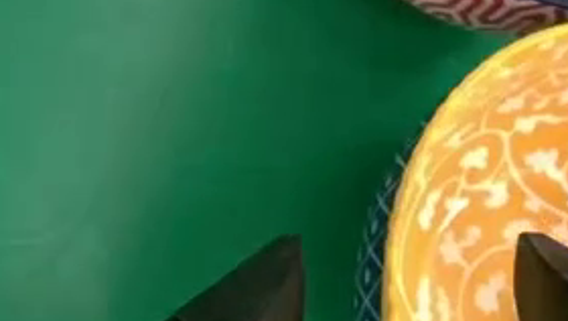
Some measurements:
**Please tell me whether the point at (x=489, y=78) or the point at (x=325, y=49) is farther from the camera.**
point at (x=325, y=49)

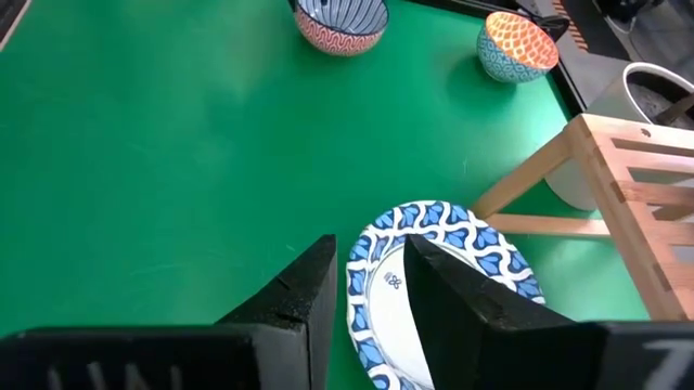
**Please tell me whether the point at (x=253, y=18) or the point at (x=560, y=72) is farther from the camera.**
point at (x=560, y=72)

